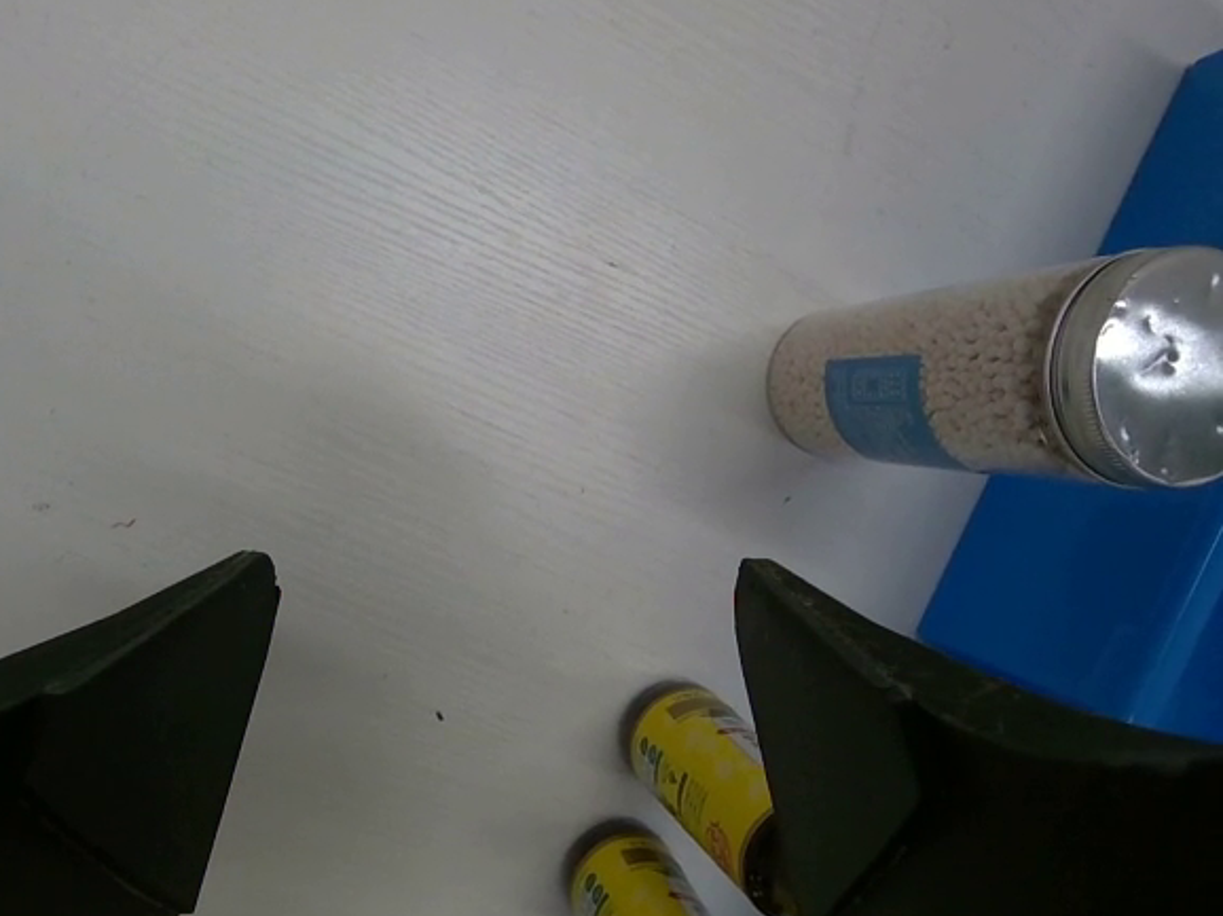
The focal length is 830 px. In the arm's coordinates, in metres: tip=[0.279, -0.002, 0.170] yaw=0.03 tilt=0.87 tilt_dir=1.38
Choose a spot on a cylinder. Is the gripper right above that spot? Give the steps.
Cylinder: at (637, 908)
Going straight down, the gripper lands at: (411, 507)
Error right in the image ~ 0.070 m
Error up in the image ~ -0.133 m
Image right, in the arm's axes = (cos(yaw), sin(yaw)) = (cos(0.03), sin(0.03)) = (1.000, 0.030)
Image up, in the arm's axes = (-sin(yaw), cos(yaw)) = (-0.030, 1.000)
Move = error right * image right + error up * image up = 0.070 * (1.000, 0.030) + (-0.133) * (-0.030, 1.000) = (0.074, -0.131) m
New position = tip + move = (0.279, -0.002) + (0.074, -0.131) = (0.353, -0.133) m
Length of the move = sqrt(0.074**2 + (-0.131)**2) = 0.150 m
Lined up (within 0.02 m)? 0.150 >= 0.02, so no
